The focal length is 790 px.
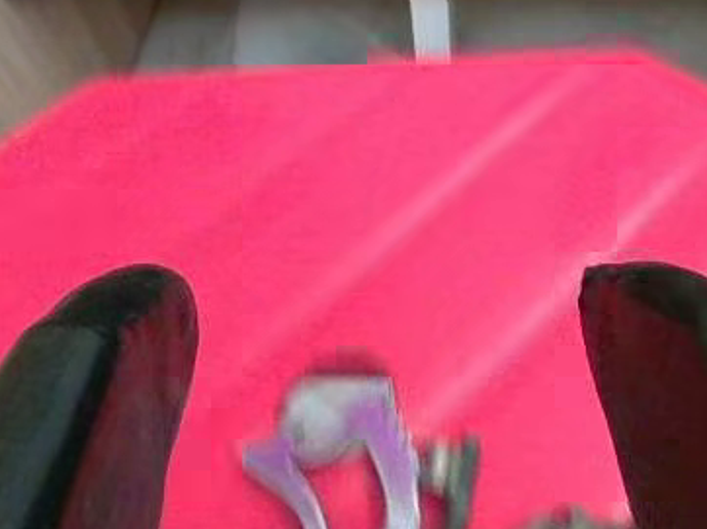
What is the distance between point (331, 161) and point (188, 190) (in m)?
0.045

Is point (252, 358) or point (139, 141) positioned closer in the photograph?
point (252, 358)

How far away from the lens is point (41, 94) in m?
0.759

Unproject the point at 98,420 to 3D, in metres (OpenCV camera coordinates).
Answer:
(-0.021, 0.013, 0.065)

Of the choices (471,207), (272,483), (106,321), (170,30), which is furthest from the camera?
(170,30)

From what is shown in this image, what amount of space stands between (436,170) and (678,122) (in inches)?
2.92

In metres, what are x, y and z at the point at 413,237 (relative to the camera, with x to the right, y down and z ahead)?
(0.017, -0.008, 0.230)

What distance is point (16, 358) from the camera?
0.070m

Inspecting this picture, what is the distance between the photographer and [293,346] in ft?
0.722

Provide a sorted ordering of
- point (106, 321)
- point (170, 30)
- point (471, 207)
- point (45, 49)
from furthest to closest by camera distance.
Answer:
point (170, 30) > point (45, 49) > point (471, 207) > point (106, 321)

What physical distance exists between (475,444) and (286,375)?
5.4cm

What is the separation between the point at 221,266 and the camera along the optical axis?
233 millimetres

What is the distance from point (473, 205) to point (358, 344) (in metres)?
0.054

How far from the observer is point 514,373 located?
207mm

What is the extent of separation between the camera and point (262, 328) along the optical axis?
0.732ft

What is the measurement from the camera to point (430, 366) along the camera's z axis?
21.2cm

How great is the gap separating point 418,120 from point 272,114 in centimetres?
4.7

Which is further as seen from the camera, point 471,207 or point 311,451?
point 471,207

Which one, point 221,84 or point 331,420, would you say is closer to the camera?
point 331,420

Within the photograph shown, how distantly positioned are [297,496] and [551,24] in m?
0.793

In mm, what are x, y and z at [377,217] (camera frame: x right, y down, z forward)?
(7, -14, 234)

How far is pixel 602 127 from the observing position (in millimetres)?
238

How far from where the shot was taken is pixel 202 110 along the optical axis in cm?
25.8
